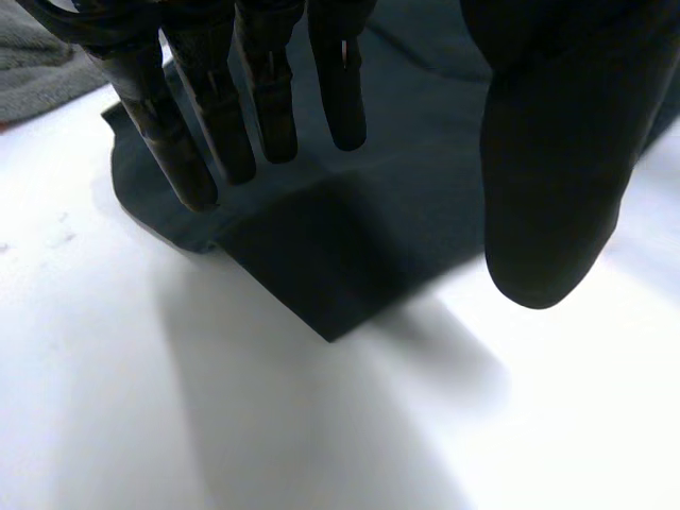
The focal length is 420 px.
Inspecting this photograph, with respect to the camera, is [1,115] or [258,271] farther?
[1,115]

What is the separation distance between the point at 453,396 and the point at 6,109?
0.388m

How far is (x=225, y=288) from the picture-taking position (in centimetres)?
20.1

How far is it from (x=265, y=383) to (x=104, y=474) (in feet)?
0.225

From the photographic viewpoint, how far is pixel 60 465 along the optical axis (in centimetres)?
16.1

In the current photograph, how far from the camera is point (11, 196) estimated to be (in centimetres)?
25.7

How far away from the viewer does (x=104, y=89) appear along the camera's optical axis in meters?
0.341

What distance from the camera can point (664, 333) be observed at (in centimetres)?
17.4

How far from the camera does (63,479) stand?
0.158m

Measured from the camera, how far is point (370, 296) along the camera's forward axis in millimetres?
190

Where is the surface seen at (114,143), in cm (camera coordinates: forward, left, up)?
(28.1, 15.4, 7.8)

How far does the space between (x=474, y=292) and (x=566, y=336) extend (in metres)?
0.041

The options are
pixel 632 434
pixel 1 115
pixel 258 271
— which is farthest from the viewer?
pixel 1 115

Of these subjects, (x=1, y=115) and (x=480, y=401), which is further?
(x=1, y=115)

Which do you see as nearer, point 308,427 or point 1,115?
point 308,427

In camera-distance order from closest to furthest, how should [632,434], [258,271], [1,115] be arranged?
[632,434], [258,271], [1,115]

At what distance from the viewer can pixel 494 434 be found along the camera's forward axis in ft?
0.513

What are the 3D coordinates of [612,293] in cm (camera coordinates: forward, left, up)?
(18.4, -12.1, -1.6)

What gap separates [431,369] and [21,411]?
0.172 meters

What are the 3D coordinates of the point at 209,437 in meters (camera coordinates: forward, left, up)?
(0.164, 0.052, -0.071)

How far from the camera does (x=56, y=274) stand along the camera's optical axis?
0.214 metres

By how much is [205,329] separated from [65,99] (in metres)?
0.283

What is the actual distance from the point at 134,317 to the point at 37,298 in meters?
0.055
